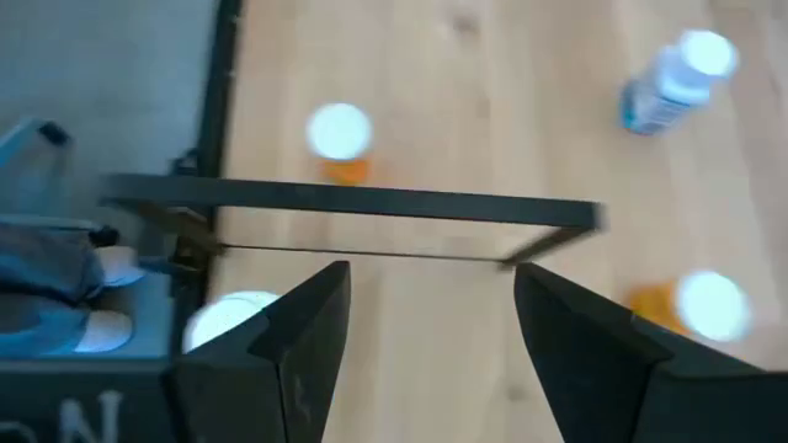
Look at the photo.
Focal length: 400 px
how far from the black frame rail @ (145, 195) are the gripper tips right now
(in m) My estimate: 0.118 m.
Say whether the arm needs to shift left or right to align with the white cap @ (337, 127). Looks like left.
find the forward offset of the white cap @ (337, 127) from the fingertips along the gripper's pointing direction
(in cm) Approximately 19.7 cm.
